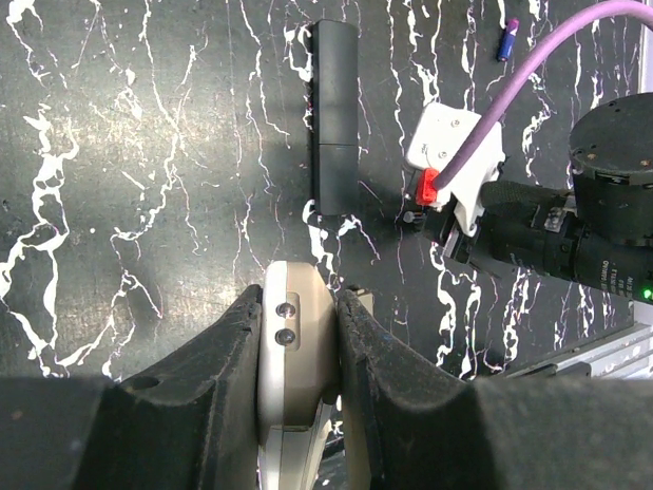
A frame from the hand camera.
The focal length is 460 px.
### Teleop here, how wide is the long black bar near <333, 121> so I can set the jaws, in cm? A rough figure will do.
4

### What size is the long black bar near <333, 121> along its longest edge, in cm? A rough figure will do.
15

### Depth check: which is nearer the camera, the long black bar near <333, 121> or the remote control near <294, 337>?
remote control

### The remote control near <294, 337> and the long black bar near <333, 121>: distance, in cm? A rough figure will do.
27

